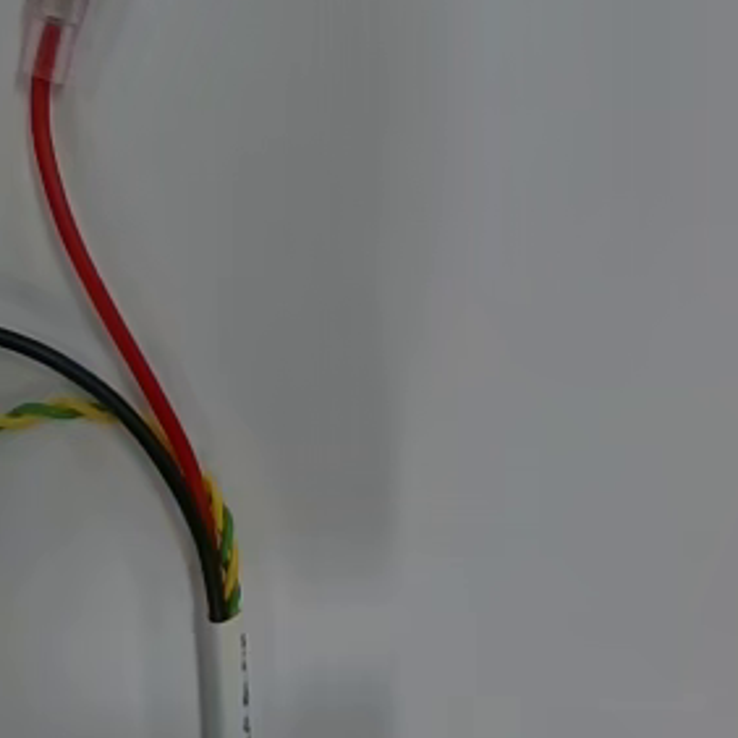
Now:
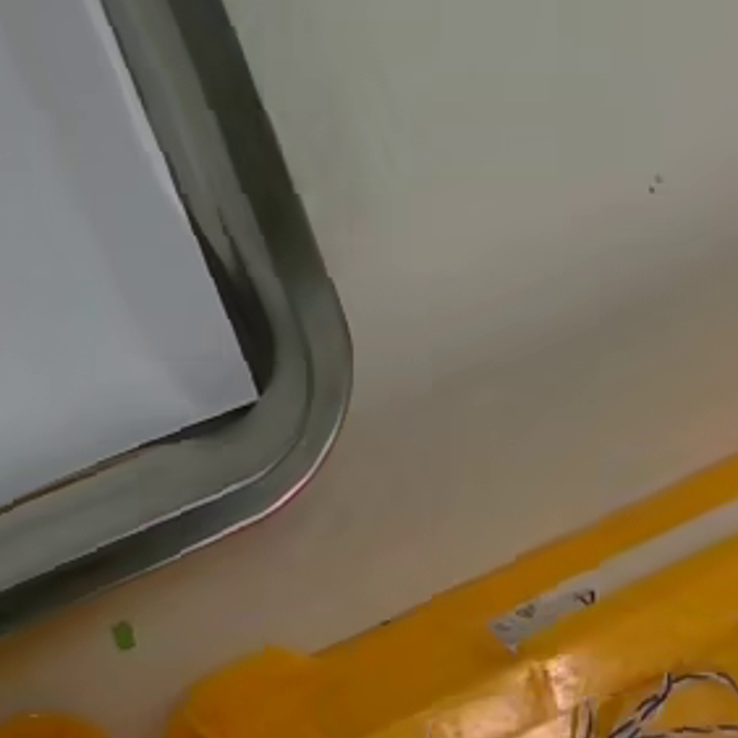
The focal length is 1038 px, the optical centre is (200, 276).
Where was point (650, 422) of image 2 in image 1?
out of view
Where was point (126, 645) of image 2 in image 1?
out of view
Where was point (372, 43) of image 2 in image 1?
out of view
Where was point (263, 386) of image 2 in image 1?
out of view
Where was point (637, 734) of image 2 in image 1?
out of view
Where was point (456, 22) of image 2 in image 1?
out of view
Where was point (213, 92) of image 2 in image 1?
out of view
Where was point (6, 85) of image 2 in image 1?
out of view
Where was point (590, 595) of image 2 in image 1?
out of view
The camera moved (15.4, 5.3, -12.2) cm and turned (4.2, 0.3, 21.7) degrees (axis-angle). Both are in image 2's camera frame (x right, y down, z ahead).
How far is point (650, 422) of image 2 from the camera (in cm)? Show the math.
In image 1: out of view, so can't triangulate
Depth by eye: about 29.4 cm
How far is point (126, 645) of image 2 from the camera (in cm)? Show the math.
In image 1: out of view, so can't triangulate
Depth by eye: about 27.9 cm
